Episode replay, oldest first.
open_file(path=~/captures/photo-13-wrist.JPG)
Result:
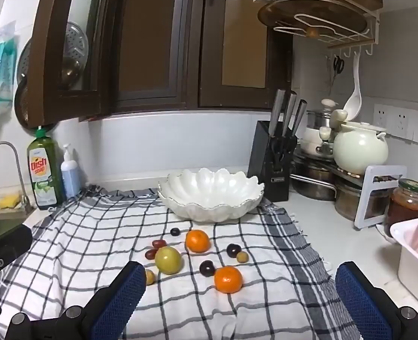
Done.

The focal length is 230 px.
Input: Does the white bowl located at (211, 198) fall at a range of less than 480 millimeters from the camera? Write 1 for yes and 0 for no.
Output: 0
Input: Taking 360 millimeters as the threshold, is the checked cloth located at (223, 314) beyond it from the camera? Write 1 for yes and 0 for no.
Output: 0
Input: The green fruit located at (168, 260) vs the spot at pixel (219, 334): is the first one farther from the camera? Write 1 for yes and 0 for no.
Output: 1
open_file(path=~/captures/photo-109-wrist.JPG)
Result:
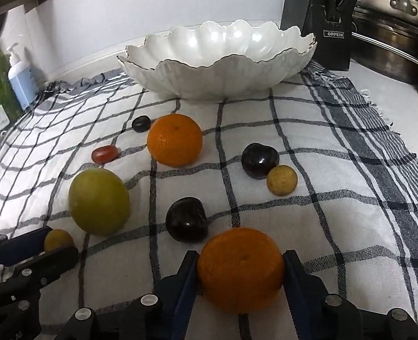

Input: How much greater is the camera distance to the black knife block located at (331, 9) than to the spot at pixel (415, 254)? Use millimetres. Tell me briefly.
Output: The gap is 163 millimeters.
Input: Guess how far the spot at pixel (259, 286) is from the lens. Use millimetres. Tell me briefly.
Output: Estimated at 91 millimeters.
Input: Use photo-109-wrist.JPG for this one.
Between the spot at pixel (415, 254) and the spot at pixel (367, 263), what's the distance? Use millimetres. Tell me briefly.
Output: Approximately 46 millimeters.
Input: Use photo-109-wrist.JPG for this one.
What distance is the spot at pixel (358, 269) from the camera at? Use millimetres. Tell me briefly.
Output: About 110 millimeters.
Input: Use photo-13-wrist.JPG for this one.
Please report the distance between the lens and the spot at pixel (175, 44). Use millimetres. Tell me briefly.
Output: Roughly 798 millimeters.
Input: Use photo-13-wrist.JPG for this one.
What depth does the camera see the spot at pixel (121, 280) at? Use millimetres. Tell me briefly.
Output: About 90 millimeters.
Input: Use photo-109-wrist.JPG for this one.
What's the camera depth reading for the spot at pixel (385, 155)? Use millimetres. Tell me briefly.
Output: I'd say 176 millimeters.
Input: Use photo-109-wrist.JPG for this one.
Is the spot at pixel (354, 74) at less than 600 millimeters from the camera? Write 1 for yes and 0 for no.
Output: 1
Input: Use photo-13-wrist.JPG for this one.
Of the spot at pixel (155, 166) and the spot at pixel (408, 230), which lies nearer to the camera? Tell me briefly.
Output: The spot at pixel (408, 230) sits closer.
